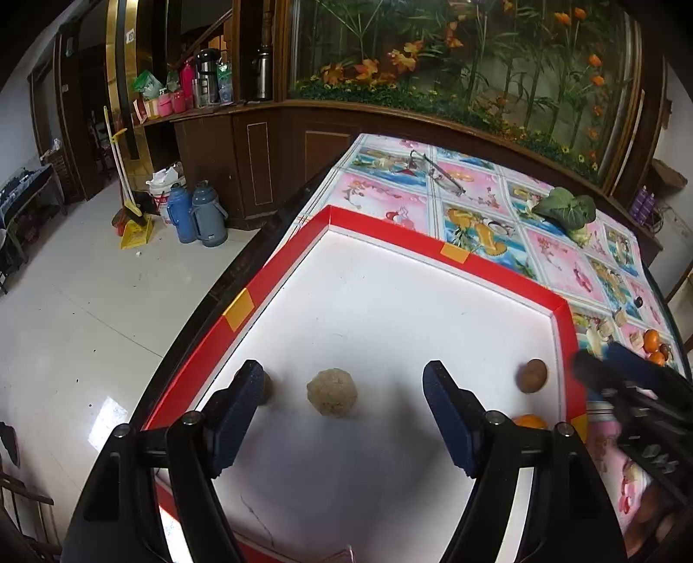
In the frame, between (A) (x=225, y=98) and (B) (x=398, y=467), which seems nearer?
(B) (x=398, y=467)

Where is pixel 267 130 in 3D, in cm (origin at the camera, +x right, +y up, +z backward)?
(-36.2, 77.9, -106.9)

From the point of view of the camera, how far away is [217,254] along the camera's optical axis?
1302 millimetres

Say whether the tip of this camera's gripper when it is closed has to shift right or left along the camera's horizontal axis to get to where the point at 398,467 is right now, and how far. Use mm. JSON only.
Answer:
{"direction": "right", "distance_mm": 30}

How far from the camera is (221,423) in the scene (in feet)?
0.234

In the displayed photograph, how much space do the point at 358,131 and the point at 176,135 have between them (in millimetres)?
952

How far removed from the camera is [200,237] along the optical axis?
130.5cm

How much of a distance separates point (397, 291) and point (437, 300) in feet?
0.108

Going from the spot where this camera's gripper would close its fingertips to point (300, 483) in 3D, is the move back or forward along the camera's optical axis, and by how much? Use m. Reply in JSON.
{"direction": "back", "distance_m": 0.020}

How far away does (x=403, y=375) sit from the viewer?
158 mm

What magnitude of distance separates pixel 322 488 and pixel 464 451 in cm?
8.2

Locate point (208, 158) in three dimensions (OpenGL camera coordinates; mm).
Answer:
(-688, 687, -1114)

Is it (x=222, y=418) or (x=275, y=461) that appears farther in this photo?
(x=275, y=461)

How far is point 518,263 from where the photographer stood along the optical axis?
0.263 m

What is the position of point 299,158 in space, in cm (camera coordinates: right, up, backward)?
(-21.6, 67.1, -120.2)

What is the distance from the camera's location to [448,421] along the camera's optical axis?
8.3 centimetres

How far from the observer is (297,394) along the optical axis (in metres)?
0.144

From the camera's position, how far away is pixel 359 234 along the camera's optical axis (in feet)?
0.793

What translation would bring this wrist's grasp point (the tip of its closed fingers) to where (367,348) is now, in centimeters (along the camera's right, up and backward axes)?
(1.5, -0.1, -3.8)

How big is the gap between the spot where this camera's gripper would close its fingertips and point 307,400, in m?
0.035

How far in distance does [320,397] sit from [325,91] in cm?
127.5

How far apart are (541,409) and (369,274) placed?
17.6 cm

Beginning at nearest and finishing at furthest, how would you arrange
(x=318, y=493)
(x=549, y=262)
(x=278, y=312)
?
(x=318, y=493) < (x=278, y=312) < (x=549, y=262)

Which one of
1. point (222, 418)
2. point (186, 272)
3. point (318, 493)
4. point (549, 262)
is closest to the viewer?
point (222, 418)

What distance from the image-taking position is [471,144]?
931 millimetres

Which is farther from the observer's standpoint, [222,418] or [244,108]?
[244,108]

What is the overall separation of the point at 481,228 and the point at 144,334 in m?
1.268
